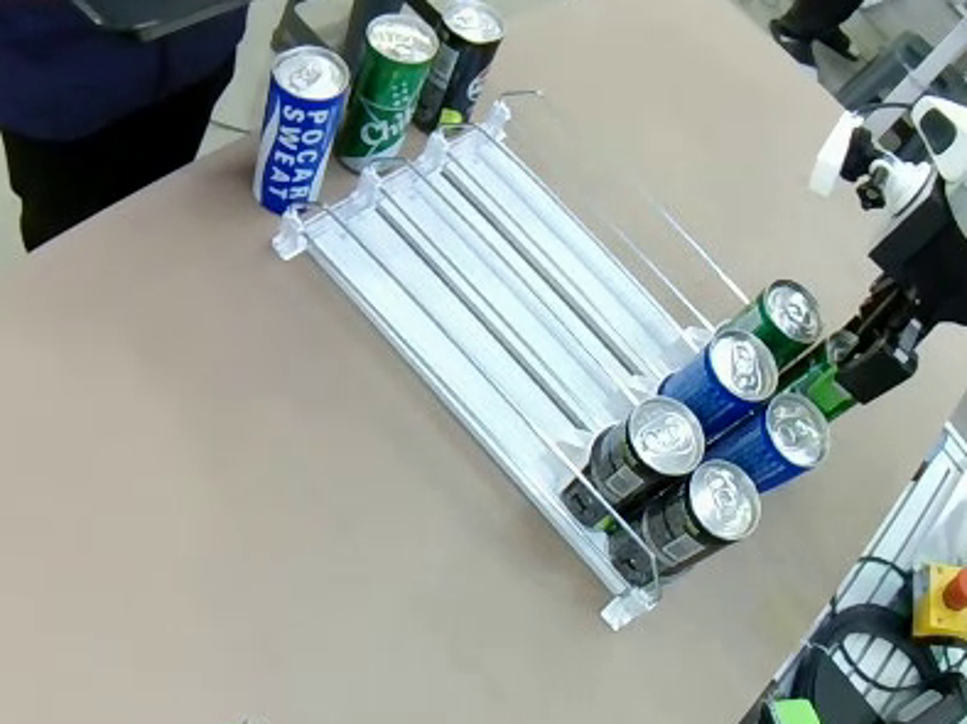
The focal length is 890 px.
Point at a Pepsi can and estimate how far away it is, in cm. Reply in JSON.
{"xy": [732, 376], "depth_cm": 54.3}
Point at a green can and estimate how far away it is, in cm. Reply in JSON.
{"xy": [781, 317], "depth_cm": 57.4}
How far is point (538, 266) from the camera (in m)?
0.70
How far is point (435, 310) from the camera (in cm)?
65.7
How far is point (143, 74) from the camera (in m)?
0.75
